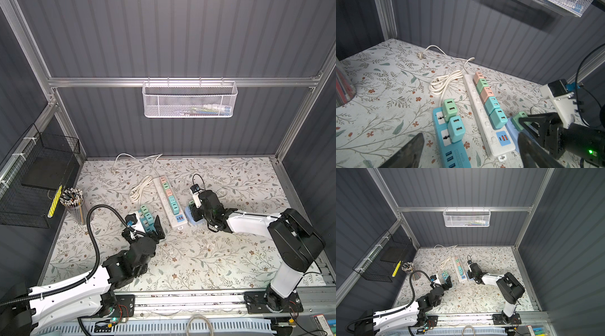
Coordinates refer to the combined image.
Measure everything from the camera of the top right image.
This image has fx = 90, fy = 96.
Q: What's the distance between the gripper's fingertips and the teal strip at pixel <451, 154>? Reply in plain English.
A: Measured from the fingertips, the teal strip at pixel <451, 154> is 0.146 metres away.
